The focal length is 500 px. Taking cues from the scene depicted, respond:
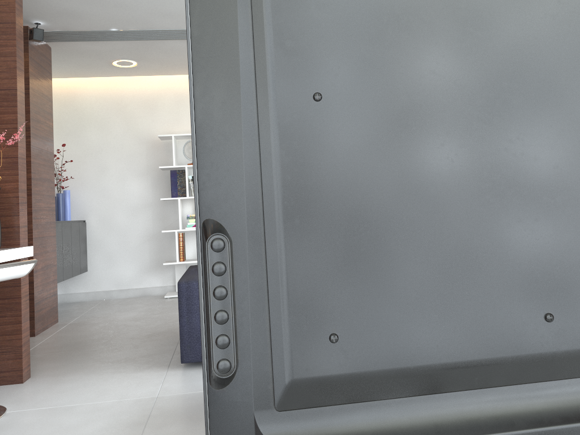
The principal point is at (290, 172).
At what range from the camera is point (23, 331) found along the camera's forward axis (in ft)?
9.35

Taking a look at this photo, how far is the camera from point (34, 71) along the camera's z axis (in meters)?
4.27

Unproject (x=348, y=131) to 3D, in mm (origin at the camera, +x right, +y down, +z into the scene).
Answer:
(53, -37, 452)

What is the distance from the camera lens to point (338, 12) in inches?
18.1

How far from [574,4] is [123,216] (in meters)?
5.80

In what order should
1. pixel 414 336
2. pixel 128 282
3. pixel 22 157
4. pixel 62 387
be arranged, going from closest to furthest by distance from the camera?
pixel 414 336 → pixel 62 387 → pixel 22 157 → pixel 128 282

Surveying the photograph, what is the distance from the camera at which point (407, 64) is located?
1.52ft

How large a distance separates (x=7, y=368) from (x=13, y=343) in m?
0.14

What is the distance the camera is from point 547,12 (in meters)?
0.49

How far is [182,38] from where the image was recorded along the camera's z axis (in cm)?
471

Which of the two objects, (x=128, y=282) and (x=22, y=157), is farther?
(x=128, y=282)

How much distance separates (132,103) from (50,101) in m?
1.36

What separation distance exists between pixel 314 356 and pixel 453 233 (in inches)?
6.5

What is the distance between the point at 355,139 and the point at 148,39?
4.60m

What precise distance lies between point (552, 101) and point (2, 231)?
3.07 meters

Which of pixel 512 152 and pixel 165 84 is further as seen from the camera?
pixel 165 84

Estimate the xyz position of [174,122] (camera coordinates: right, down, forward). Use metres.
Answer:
(-1.38, -0.60, 5.97)

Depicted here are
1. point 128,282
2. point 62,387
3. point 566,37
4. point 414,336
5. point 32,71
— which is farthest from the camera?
point 128,282

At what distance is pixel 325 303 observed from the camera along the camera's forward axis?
17.2 inches

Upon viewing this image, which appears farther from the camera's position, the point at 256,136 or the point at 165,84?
the point at 165,84

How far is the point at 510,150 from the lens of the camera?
47 centimetres

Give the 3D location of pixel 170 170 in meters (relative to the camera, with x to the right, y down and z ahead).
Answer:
(-1.36, -0.02, 5.70)

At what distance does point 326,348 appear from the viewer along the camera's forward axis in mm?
433
